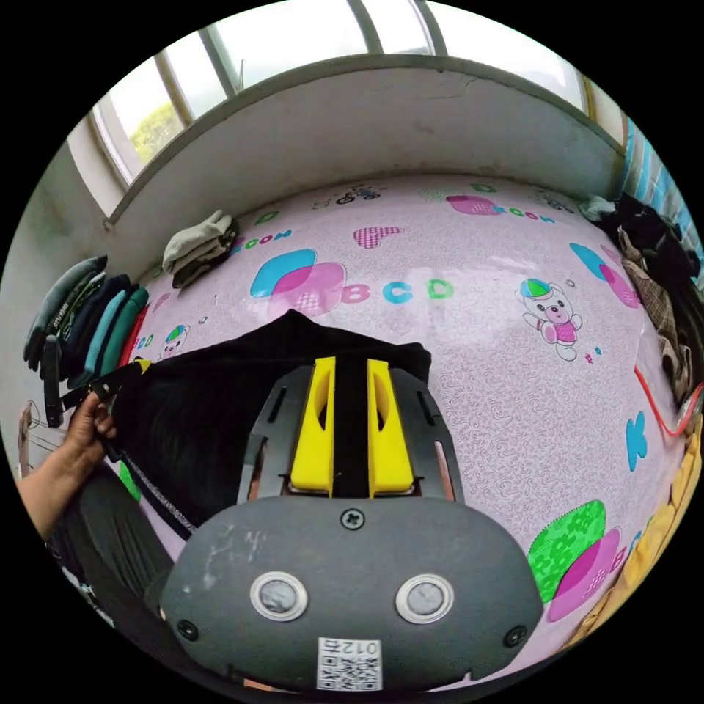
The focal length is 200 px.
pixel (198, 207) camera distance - 586 mm.
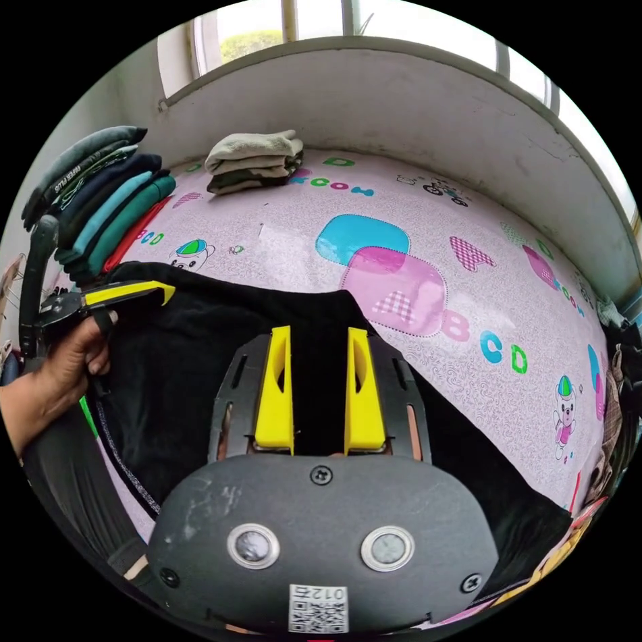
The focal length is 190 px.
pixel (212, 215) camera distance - 331 mm.
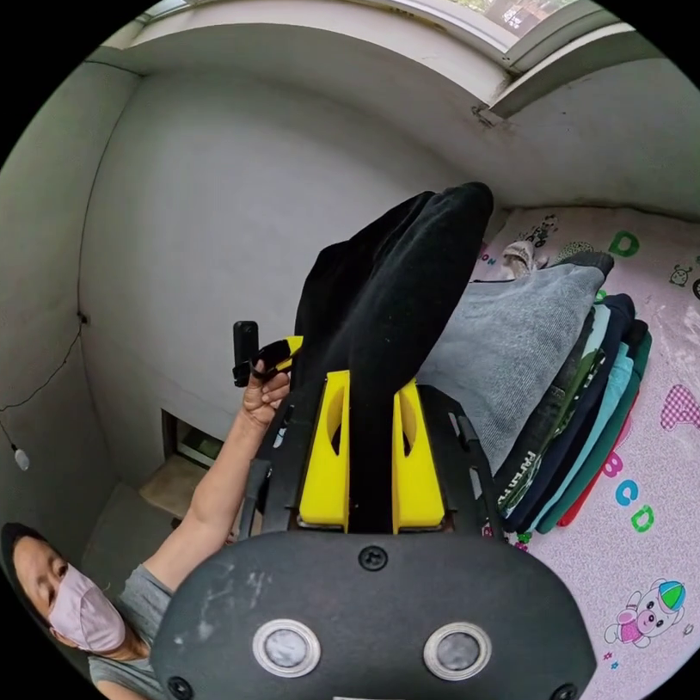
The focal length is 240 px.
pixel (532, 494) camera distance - 202 mm.
